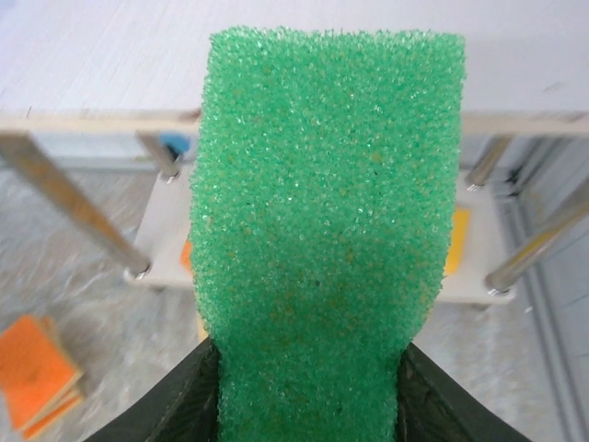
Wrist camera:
**Give the depth of the point at (326, 410) relative to the camera.**
8.7 centimetres

**Give the depth of the point at (52, 284) relative to the camera.**
54.8 centimetres

**Give the depth of the point at (430, 212) relative to the camera.**
8.4 centimetres

**Give the depth of the point at (146, 370) relative to the camera.**
47.4 centimetres

**Give the depth of the point at (363, 170) relative to the camera.**
8.2 centimetres

